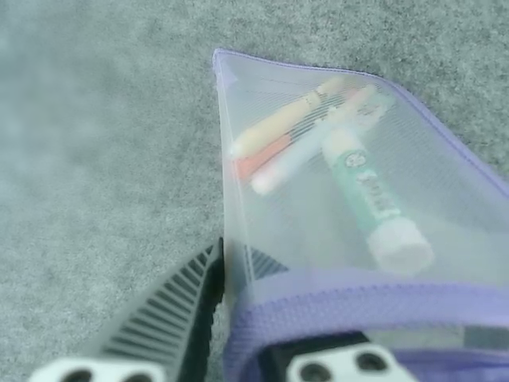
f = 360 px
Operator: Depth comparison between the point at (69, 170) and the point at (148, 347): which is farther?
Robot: The point at (69, 170)
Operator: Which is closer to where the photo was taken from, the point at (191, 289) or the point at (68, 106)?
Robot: The point at (191, 289)
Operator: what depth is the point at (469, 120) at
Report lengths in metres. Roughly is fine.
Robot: About 0.27 metres
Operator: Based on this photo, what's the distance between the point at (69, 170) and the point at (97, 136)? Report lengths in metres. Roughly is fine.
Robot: About 0.03 metres
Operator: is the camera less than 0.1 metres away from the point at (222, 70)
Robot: No
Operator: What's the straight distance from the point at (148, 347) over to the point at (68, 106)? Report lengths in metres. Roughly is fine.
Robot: About 0.22 metres
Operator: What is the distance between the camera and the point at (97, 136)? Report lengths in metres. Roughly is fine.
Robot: About 0.25 metres
